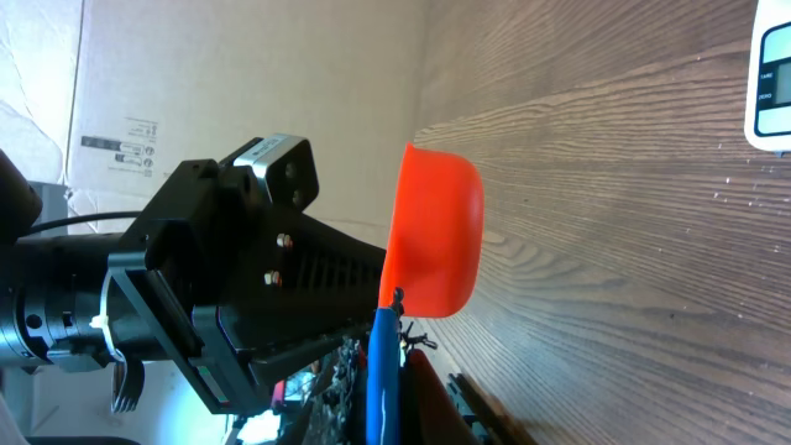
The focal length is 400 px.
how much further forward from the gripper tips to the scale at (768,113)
14.6 cm

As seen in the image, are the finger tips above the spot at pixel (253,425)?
yes

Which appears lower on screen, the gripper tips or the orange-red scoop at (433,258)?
the gripper tips

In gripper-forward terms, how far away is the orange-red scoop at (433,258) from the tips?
4.5 cm

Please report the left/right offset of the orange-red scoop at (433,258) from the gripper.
1.4 cm right

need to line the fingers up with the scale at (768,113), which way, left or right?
right

